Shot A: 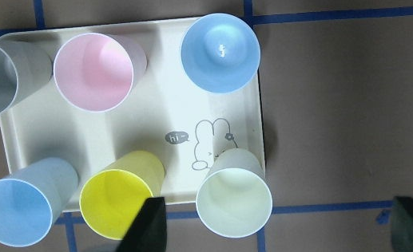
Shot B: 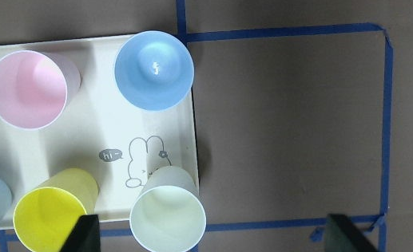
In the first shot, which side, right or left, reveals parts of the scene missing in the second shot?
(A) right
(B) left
B
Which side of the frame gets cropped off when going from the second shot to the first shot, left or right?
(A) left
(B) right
B
